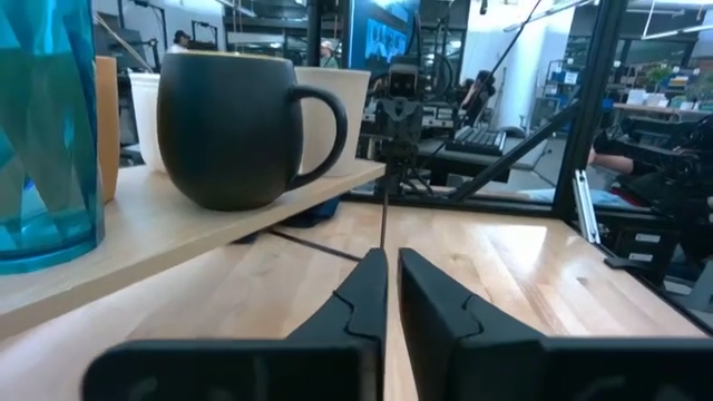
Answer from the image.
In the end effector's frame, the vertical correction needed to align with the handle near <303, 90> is 4.4 cm up.
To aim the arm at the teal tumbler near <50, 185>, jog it 16.2 cm left and 0.4 cm up.
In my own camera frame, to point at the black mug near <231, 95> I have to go up.
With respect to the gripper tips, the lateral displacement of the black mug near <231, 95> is 9.0 cm left.
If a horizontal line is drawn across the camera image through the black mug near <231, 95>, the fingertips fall below it.
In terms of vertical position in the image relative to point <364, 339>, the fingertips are further up.
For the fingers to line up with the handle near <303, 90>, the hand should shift 4.9 cm left.
